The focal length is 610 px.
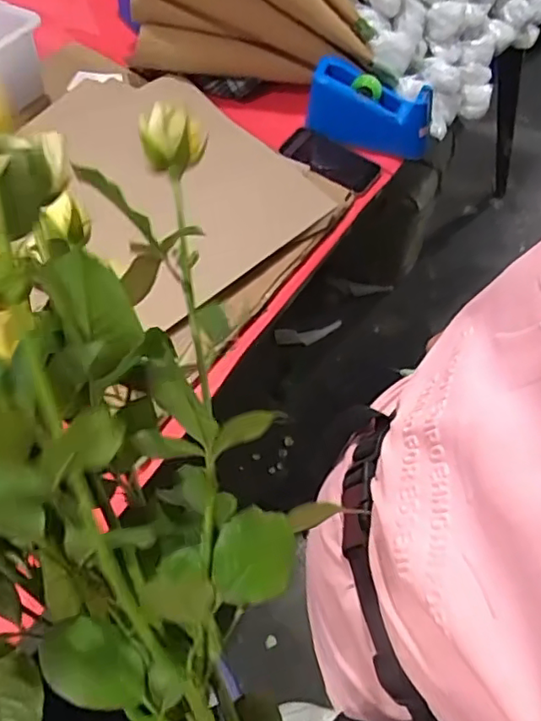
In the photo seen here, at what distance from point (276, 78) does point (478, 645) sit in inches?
41.26

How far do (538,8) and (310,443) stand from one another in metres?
1.095

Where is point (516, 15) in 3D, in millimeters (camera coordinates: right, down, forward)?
(464, -652, 1153)

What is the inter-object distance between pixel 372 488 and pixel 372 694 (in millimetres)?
130

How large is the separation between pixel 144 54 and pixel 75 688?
111.8 cm

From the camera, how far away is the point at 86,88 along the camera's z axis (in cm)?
109.2

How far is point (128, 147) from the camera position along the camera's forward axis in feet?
3.566

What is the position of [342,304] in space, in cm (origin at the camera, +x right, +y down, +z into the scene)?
(21.7, -17.0, 183.8)

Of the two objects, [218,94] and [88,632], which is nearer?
[88,632]

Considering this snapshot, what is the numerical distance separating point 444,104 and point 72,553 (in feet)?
3.498

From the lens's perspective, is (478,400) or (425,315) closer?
(478,400)

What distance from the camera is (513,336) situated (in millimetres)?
324

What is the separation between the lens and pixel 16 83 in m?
1.053

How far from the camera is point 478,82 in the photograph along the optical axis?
1097mm

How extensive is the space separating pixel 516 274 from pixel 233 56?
910 mm

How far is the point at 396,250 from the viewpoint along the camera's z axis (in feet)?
6.178

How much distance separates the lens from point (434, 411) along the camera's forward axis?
0.345 m

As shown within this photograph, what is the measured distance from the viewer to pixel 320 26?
1.018 m

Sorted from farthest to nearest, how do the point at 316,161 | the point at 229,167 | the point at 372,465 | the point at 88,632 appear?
the point at 316,161 → the point at 229,167 → the point at 372,465 → the point at 88,632

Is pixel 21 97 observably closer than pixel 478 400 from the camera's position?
No

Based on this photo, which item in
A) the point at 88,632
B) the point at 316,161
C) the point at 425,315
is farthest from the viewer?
the point at 425,315

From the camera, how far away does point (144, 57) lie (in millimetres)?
1096

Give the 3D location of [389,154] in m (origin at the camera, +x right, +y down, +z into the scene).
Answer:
(0.199, -0.343, 1.017)
